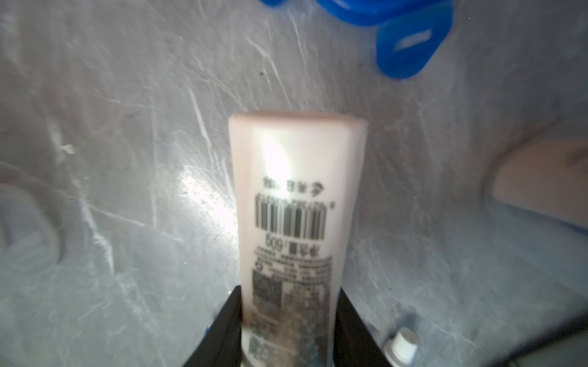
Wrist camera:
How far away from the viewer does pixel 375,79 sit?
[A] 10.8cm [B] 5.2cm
[A]
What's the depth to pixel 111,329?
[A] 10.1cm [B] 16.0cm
[B]
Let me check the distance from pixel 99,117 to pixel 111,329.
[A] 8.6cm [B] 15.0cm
[B]
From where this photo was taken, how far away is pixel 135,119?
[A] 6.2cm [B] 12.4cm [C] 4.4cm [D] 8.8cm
[B]
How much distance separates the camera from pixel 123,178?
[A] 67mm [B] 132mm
[B]
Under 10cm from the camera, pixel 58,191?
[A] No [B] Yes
[A]
